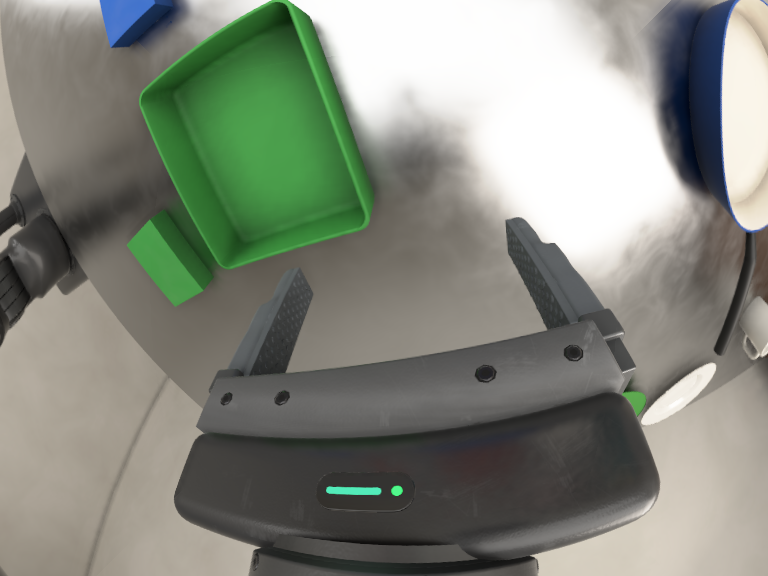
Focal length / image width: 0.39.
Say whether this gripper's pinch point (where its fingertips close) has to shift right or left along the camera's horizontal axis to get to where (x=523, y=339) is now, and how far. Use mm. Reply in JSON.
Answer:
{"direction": "right", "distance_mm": 23}

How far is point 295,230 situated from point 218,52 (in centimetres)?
15.4

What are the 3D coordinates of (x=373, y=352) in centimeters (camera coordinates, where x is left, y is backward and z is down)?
(1.2, -32.9, 7.3)

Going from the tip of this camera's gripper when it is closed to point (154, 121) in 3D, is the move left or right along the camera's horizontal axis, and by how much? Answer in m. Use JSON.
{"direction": "left", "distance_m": 0.176}

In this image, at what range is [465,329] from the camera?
0.986ft

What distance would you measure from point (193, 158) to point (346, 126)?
0.130m

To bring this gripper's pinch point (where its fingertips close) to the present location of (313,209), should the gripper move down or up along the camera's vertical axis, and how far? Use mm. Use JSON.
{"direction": "up", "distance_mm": 47}

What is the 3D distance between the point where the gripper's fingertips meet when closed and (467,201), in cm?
10.0

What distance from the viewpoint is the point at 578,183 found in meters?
0.198

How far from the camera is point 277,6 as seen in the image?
10.9 centimetres

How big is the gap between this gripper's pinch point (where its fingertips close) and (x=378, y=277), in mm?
115

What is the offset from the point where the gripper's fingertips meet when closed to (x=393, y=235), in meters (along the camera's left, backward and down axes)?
(0.002, -0.087, -0.028)

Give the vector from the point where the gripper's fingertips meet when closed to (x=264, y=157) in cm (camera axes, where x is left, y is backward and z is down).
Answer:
(10.1, -4.7, -8.5)

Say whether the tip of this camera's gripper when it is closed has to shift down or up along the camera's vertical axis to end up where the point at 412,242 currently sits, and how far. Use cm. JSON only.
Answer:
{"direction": "up", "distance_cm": 2.2}

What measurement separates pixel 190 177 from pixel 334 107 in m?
0.127

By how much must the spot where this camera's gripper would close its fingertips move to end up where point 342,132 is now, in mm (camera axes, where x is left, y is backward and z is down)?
(34, -6, -77)

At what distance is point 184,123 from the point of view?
17.7 cm

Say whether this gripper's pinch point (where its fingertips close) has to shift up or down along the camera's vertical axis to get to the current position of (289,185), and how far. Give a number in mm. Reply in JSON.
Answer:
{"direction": "up", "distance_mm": 65}

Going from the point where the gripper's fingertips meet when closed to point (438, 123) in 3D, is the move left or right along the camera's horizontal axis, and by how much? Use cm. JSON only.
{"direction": "right", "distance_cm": 2.9}

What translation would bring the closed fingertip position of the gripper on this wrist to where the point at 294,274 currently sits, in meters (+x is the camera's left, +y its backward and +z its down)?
(0.057, 0.000, 0.008)
